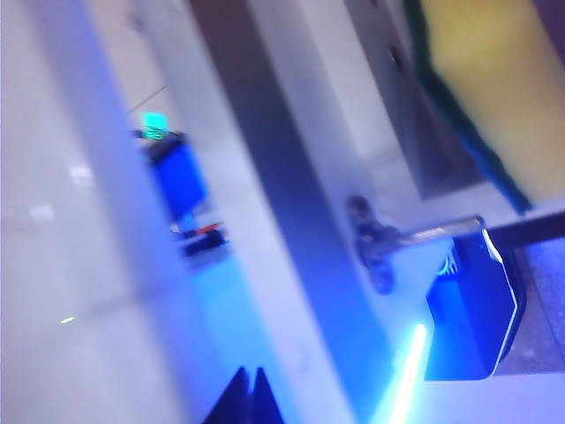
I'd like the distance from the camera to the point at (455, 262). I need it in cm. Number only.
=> 69.9
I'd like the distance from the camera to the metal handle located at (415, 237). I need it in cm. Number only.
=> 15.2
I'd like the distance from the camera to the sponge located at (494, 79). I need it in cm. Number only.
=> 11.6
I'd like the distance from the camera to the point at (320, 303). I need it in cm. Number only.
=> 12.6
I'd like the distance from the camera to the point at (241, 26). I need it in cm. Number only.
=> 13.0
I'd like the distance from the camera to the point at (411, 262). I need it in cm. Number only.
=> 18.7
